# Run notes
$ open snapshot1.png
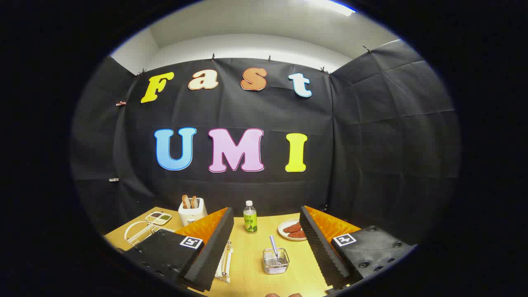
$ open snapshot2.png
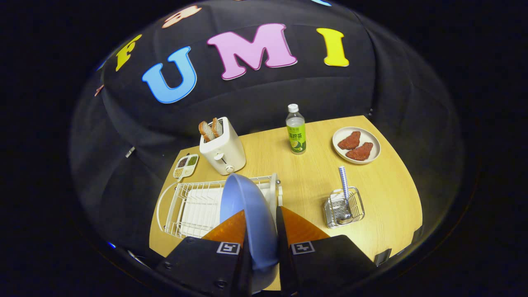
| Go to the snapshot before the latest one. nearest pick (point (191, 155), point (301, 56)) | point (191, 155) |
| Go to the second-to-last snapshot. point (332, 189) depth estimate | 38.0 inches |
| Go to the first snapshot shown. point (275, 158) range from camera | 34.8 inches |
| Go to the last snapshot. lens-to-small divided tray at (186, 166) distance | 24.0 inches |
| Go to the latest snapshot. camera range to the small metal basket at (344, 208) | 11.6 inches |
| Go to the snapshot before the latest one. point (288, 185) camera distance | 35.4 inches |
